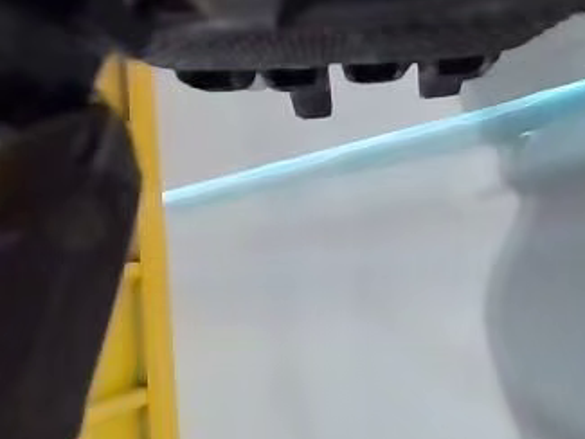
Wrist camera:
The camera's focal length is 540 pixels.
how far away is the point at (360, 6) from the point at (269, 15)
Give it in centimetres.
Somewhere around 1 cm.
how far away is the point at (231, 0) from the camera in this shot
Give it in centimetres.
The camera is 6 cm from the point at (231, 0).
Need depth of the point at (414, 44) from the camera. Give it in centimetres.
The depth is 7 cm.
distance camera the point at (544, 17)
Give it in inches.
Somewhere near 2 in.
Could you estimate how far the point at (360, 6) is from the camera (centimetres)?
Approximately 6 cm.
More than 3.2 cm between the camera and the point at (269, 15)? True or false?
True.
